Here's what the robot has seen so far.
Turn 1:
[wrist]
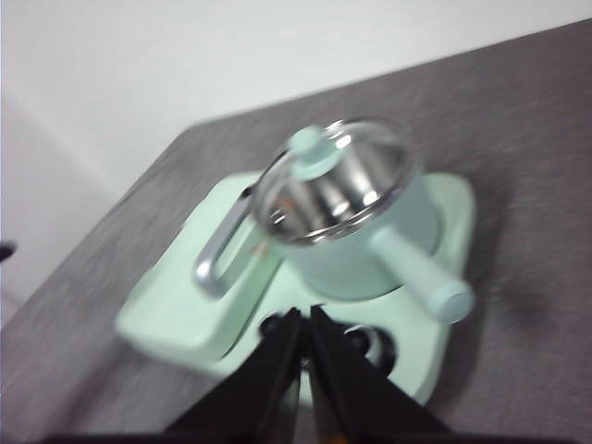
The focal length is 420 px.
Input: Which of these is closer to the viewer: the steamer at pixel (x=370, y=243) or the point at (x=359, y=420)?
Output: point at (x=359, y=420)
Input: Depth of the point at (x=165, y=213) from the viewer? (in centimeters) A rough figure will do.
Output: 80
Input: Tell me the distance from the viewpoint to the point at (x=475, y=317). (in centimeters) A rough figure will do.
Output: 37
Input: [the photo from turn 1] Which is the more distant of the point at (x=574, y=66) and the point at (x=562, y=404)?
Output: point at (x=574, y=66)
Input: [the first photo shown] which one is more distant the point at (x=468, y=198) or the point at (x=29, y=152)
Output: point at (x=29, y=152)
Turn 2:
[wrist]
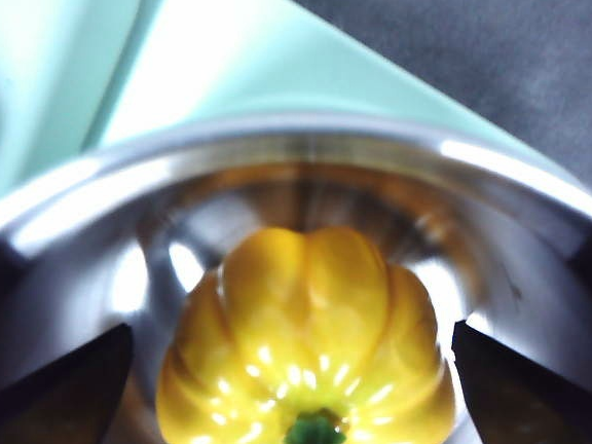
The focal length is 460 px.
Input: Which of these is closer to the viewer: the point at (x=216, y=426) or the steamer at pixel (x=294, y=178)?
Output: point at (x=216, y=426)
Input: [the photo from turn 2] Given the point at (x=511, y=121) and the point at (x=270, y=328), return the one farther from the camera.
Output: point at (x=511, y=121)
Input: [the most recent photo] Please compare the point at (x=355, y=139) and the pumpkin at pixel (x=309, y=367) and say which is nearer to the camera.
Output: pumpkin at pixel (x=309, y=367)
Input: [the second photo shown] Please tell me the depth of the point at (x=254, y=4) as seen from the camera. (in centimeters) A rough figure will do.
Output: 15
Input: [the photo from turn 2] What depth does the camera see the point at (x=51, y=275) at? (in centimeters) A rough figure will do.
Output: 15
